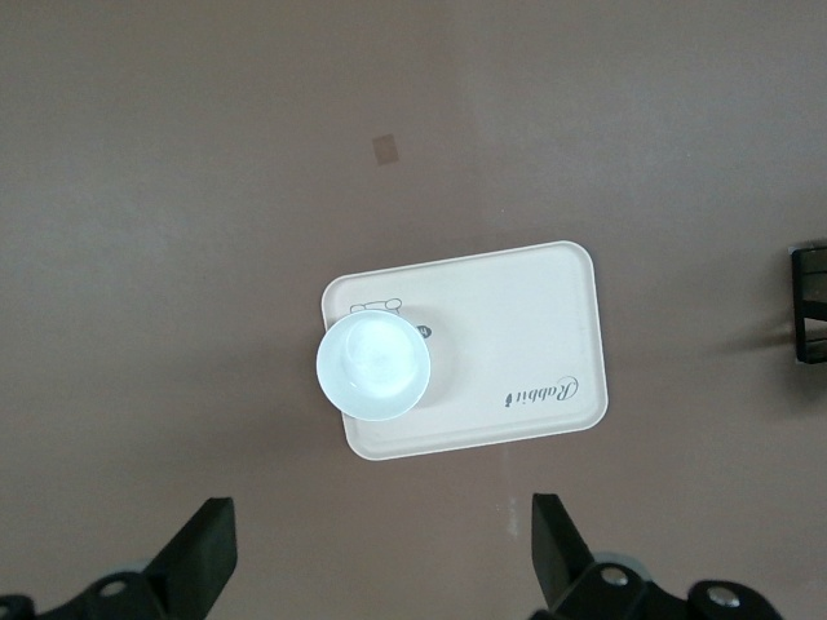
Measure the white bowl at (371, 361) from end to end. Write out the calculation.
Physical size ≈ 11.8 cm
Edges: (317, 365), (429, 365)
Apparent size = 429 - 317 = 112 px
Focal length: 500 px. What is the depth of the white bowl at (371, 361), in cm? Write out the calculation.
Distance = focal length * physical size / apparent size = 500 * 11.8 / 112 = 52.7 cm
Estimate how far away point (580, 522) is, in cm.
60.2
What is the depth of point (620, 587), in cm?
10.0
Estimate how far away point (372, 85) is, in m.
0.537
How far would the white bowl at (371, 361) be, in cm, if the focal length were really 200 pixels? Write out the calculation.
Distance = focal length * physical size / apparent size = 200 * 11.8 / 112 = 21.1 cm
